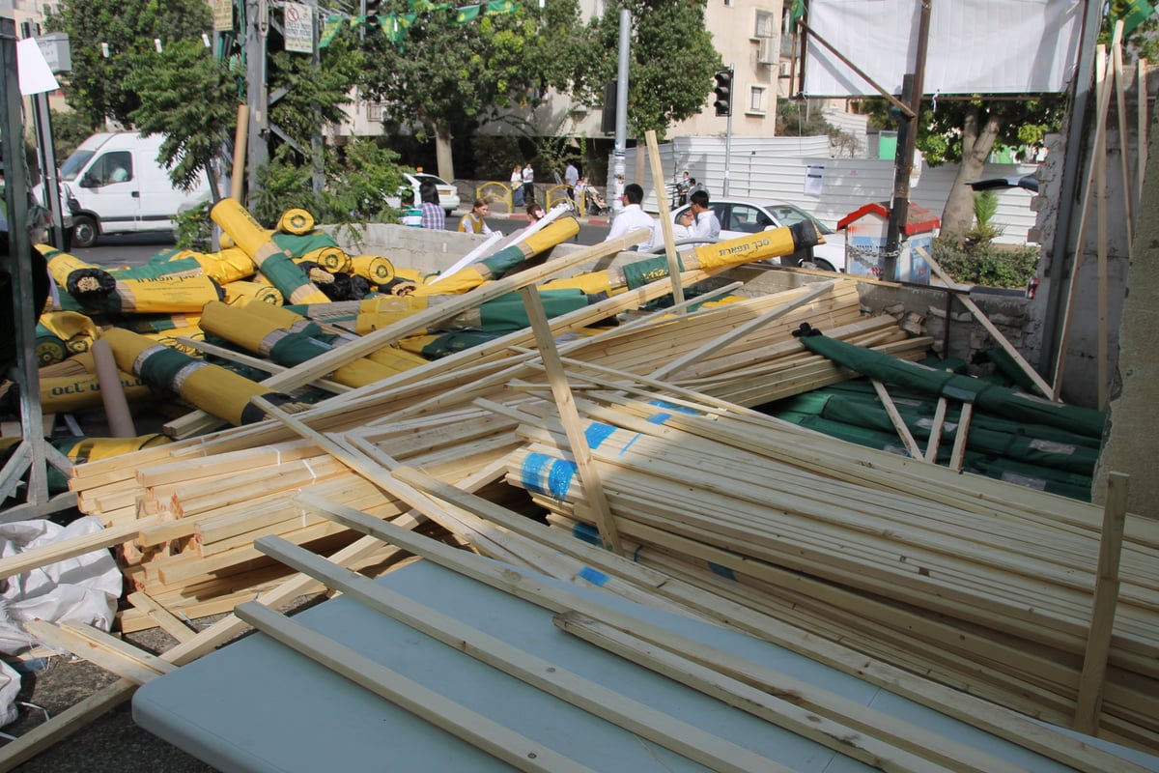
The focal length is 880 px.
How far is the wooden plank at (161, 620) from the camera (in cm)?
413.7
